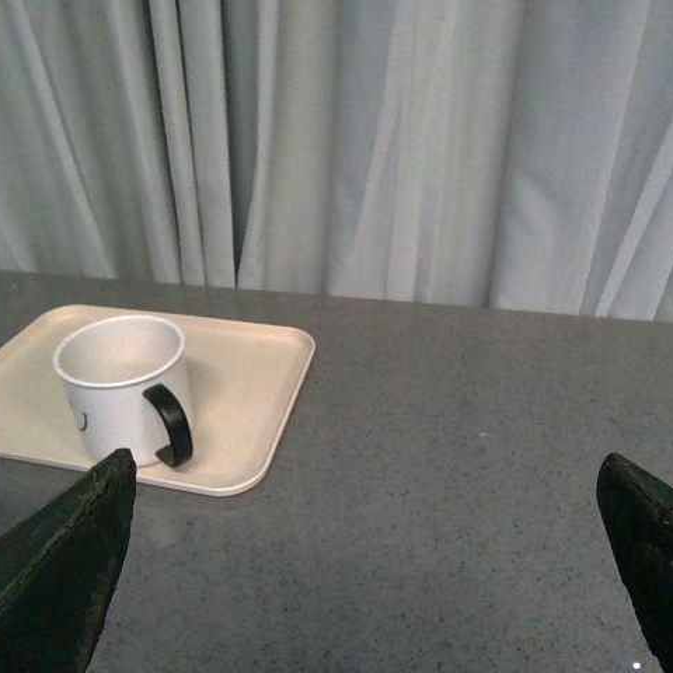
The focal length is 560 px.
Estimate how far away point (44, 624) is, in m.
0.072
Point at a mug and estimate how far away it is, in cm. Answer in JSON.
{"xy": [119, 365], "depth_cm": 45.9}
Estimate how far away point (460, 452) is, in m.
0.441
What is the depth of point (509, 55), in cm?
50.7
